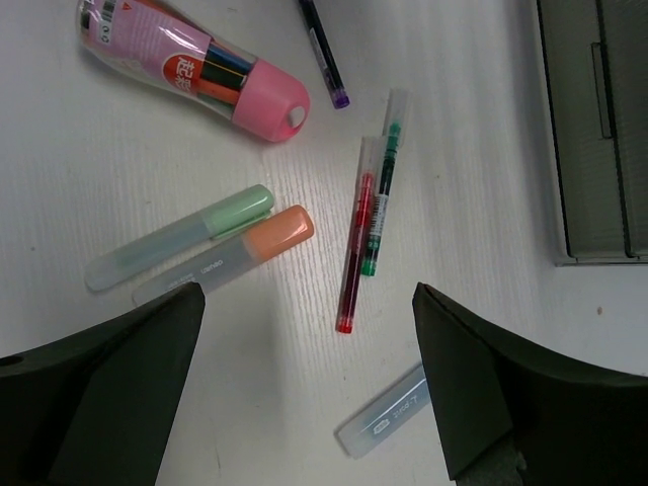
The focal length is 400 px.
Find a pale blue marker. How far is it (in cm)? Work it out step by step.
Pixel: (390, 415)
Edges: (375, 397), (399, 427)
Size in the image = √((399 - 375)² + (427 - 397)²) = 38 px
Real size ≈ 2.5 cm
Distance = focal length × real size / size in the image = 400 × 2.5 / 38 = 26.3 cm
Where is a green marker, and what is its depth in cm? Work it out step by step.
Pixel: (182, 238)
Edges: (85, 281), (272, 195)
Size in the image = √((272 - 85)² + (281 - 195)²) = 206 px
Real size ≈ 12.4 cm
Distance = focal length × real size / size in the image = 400 × 12.4 / 206 = 24.1 cm
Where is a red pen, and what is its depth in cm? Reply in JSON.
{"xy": [354, 254], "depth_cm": 27.6}
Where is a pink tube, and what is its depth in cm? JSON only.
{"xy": [192, 66], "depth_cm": 22.4}
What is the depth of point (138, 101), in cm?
25.2
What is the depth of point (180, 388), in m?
0.130
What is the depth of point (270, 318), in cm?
26.6
